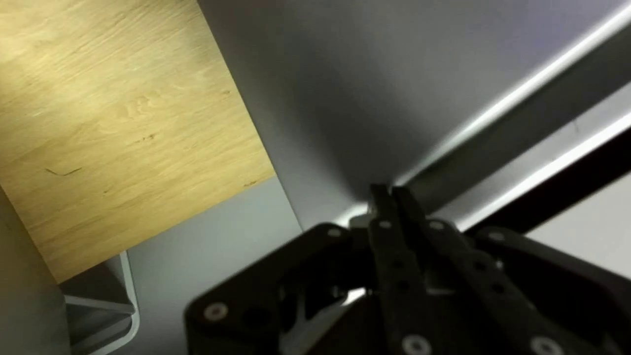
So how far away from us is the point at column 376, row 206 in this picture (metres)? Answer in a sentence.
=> From the lens, the point at column 376, row 206 is about 0.147 m away.
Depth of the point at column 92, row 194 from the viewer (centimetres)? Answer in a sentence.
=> The point at column 92, row 194 has a depth from the camera of 59.1 cm.
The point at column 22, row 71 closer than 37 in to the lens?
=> Yes
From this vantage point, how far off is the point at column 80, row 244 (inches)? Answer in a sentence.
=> The camera is separated from the point at column 80, row 244 by 26.7 in.
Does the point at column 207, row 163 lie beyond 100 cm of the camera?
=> No
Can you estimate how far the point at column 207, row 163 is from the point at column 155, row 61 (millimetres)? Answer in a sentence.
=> The distance separating the point at column 155, row 61 and the point at column 207, row 163 is roughly 232 mm.
